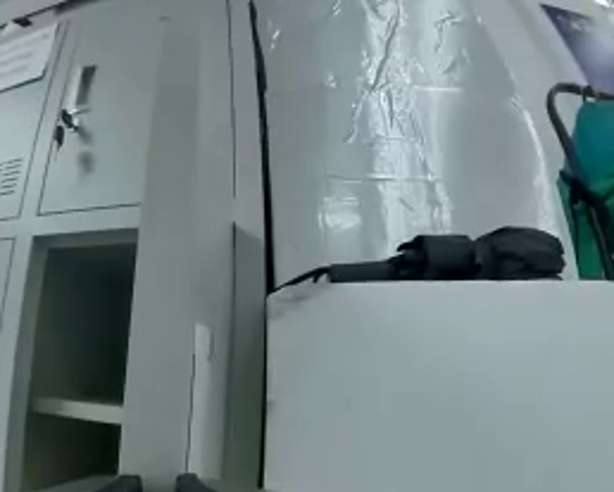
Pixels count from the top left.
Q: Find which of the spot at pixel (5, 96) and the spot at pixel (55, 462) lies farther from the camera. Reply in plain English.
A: Of the spot at pixel (5, 96) and the spot at pixel (55, 462), the one sitting further away is the spot at pixel (5, 96).
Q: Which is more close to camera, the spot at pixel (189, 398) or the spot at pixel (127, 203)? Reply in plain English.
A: Of the spot at pixel (189, 398) and the spot at pixel (127, 203), the one in front from the camera's view is the spot at pixel (189, 398).
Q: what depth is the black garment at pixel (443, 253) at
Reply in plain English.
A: Relative to the camera, the black garment at pixel (443, 253) sits at a depth of 370 mm.
